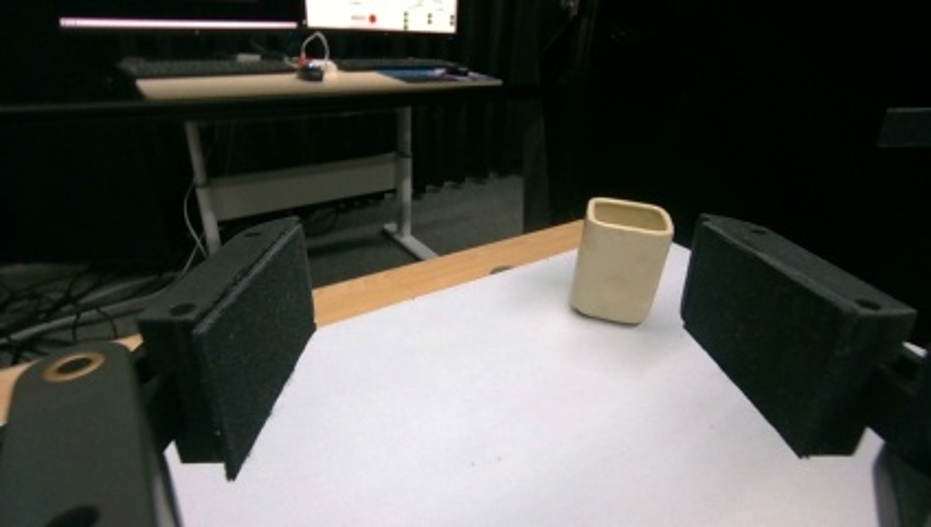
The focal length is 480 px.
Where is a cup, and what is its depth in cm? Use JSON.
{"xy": [618, 258], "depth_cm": 45.5}
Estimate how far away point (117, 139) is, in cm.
141.6
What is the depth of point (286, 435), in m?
0.34
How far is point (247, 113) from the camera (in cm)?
100.6
